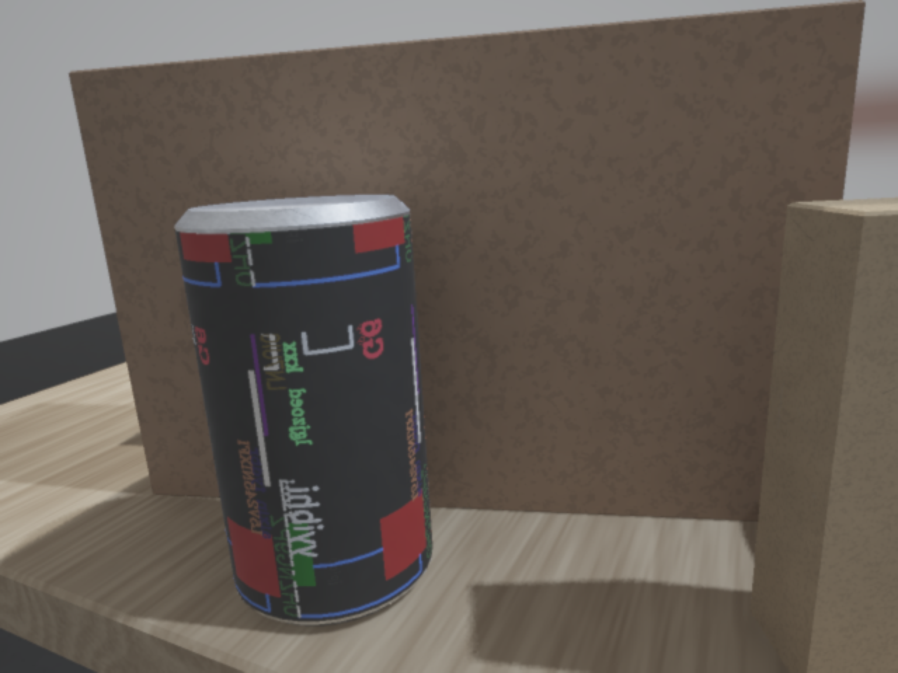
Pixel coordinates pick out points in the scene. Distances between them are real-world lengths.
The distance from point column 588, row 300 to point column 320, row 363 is 10 cm.
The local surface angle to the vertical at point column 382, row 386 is 0 degrees.
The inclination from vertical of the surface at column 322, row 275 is 0 degrees.
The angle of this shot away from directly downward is 74 degrees.
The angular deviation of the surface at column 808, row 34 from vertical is 0 degrees.
